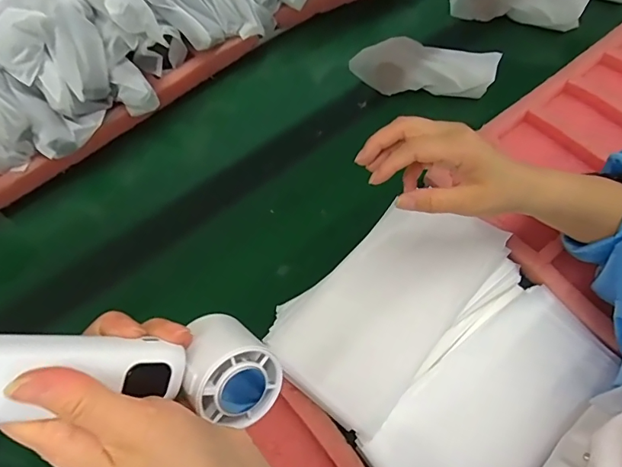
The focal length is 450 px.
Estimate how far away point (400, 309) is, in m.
0.440
